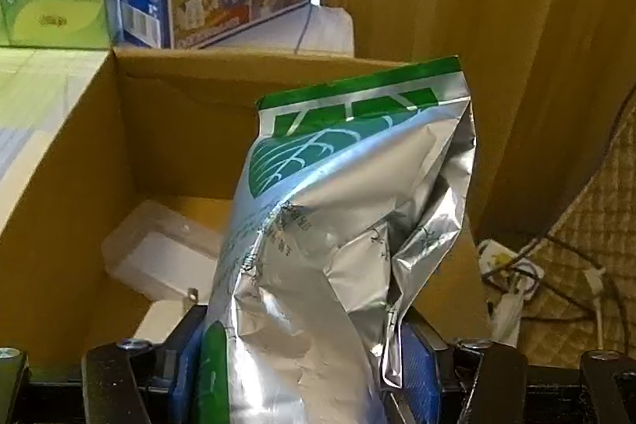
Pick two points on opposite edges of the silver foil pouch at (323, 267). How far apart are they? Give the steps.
Actual span ≈ 4.5 cm
Opposite edges: (224, 242), (419, 291)
Span in pixels = √((419 − 224)² + (291 − 242)²) = 201 px
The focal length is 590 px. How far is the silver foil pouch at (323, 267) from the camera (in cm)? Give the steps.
Distance = focal length × actual span ÷ span in pixels = 590 × 4.5 ÷ 201 = 13.2 cm
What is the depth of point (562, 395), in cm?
8.3
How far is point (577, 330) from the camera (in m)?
0.743
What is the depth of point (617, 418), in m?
0.066
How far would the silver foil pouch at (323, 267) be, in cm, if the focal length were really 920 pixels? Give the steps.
Distance = focal length × actual span ÷ span in pixels = 920 × 4.5 ÷ 201 = 20.6 cm
